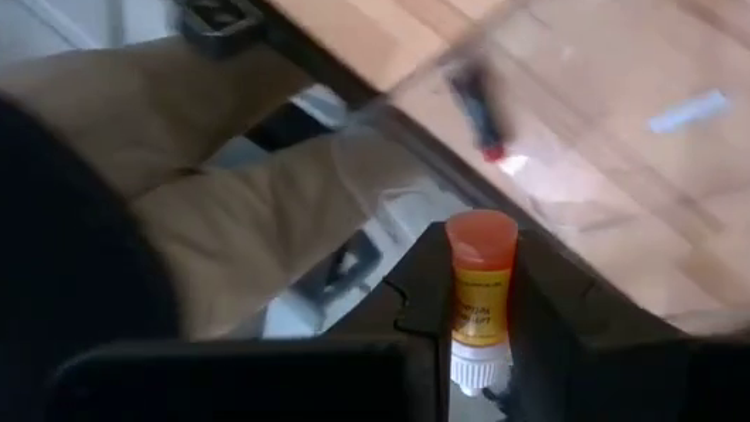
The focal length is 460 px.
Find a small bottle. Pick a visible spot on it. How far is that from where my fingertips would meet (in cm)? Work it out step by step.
Where the fingertips would meet: at (480, 242), depth ~ 10.9 cm
Small bottle: at (477, 298), depth ~ 9.0 cm
Forward = object depth - fingertip depth = 9.0 - 10.9 = -1.9 cm
Right of the fingertips ~ -0.2 cm
Down from the fingertips ~ 0.8 cm
Total distance = sqrt(forward**2 + right**2 + down**2) = sqrt((-1.9)**2 + (-0.2)**2 + 0.8**2) = 2.1 cm
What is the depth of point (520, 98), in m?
0.287
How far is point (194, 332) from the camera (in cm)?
50.3
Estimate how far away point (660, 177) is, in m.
0.268
